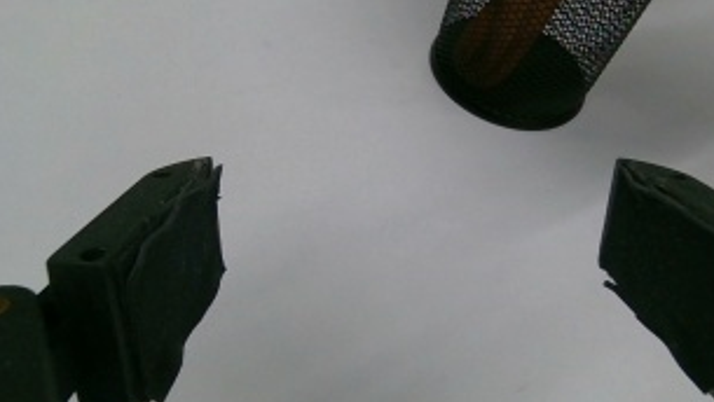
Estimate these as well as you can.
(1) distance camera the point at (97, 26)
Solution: 24.1 centimetres
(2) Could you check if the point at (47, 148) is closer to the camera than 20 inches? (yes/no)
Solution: yes
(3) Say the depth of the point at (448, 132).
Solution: 23.3 centimetres
